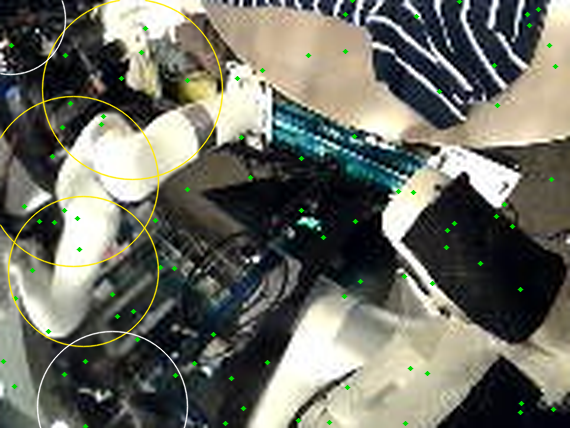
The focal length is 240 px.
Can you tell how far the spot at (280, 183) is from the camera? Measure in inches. 21.8
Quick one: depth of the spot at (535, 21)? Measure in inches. 3.5
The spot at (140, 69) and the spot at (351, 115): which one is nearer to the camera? spot at (351, 115)
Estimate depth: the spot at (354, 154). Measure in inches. 16.8
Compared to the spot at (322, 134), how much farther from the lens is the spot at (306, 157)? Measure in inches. 2.6
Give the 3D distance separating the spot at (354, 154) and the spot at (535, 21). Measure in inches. 13.8
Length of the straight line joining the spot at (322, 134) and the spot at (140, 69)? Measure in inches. 56.9
